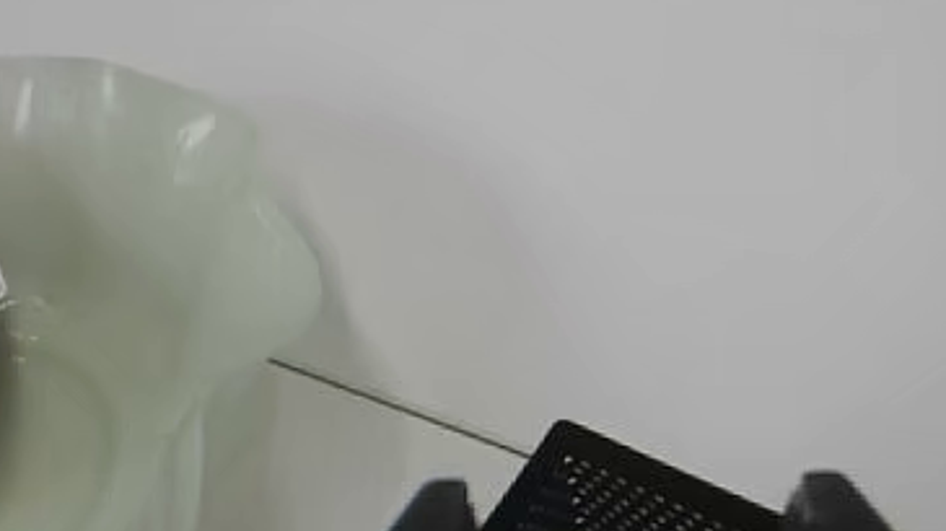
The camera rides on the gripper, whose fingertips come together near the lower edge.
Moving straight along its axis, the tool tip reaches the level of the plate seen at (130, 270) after 22.8 centimetres.
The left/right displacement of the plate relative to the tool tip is 13.4 centimetres to the left.
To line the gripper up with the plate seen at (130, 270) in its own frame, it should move 13.4 centimetres to the left and 8.2 centimetres down.
